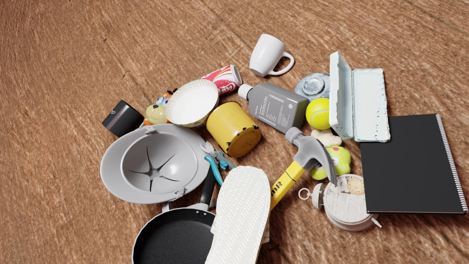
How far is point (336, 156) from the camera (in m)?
0.676
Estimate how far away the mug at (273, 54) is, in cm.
85.1
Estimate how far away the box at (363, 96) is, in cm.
68.6
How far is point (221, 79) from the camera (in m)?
0.851
